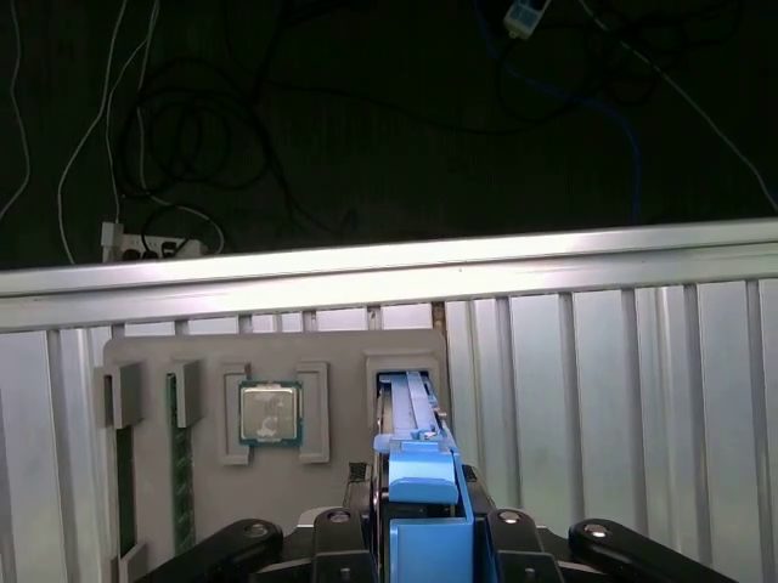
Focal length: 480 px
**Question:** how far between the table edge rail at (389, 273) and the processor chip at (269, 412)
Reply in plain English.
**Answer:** 10.9 cm or so.

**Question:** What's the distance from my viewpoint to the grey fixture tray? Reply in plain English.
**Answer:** It's roughly 29.2 cm from the lens.

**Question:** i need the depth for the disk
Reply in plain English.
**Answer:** 19.1 cm, roughly.

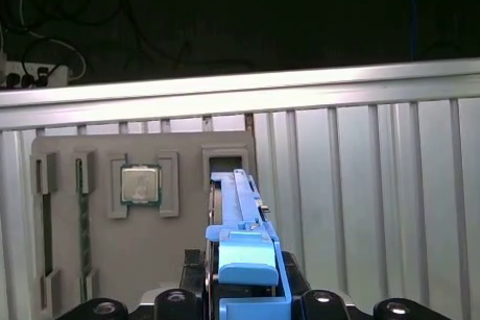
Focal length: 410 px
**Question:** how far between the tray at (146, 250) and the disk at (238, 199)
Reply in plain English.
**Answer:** 23.2 cm or so.

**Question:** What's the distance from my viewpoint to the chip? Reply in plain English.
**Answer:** It's roughly 37.4 cm from the lens.

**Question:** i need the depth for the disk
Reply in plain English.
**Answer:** 18.6 cm, roughly.

